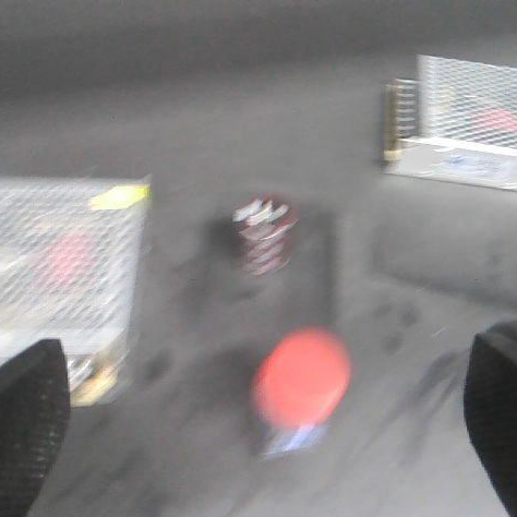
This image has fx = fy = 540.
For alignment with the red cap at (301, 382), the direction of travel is right.
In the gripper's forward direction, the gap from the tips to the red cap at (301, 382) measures 11.0 cm.
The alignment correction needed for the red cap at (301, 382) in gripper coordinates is 1.7 cm to the right and 8.4 cm down.
